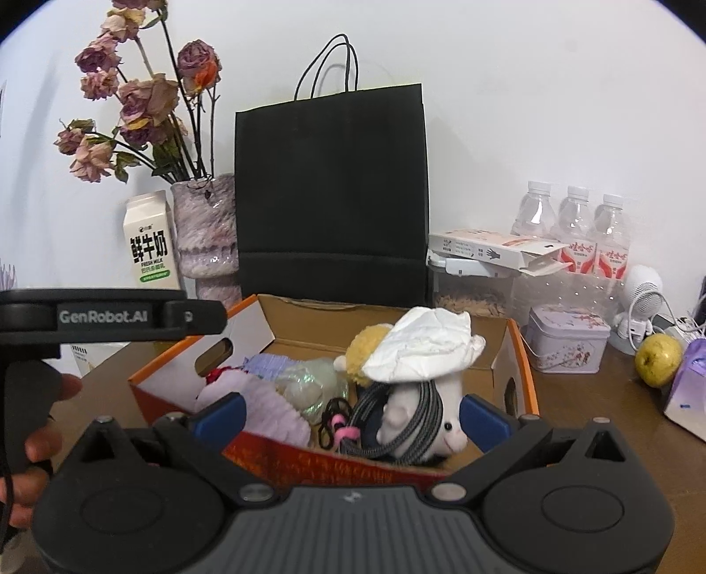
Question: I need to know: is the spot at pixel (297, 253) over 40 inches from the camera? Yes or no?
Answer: no

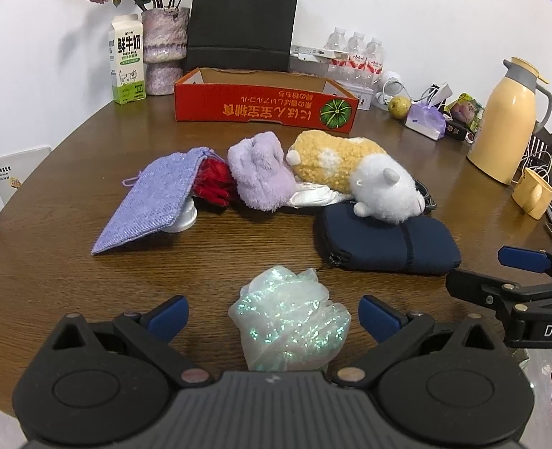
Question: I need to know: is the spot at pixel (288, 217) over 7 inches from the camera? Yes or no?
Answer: yes

